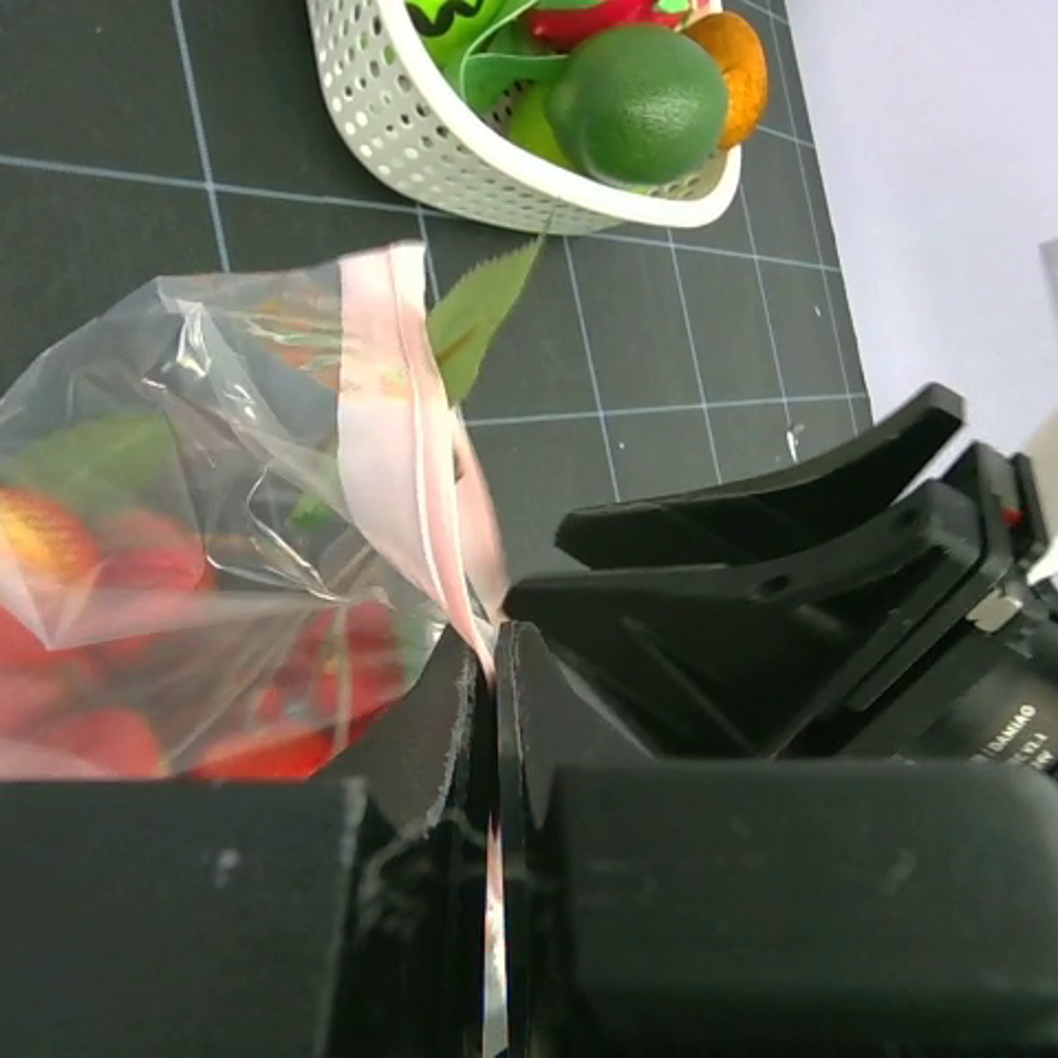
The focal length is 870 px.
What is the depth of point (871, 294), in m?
0.740
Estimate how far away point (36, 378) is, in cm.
29.5
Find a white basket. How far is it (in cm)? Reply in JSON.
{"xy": [395, 111], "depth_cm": 35.3}
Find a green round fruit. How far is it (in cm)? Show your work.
Position in the image: (635, 109)
Endpoints: (568, 67), (714, 149)
Size in the image = sqrt((714 - 568)**2 + (149 - 67)**2) = 167 px
True size ~ 7.3 cm
Depth = focal length * true size / size in the image = 870 * 7.3 / 167 = 38.0 cm
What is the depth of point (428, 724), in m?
0.097
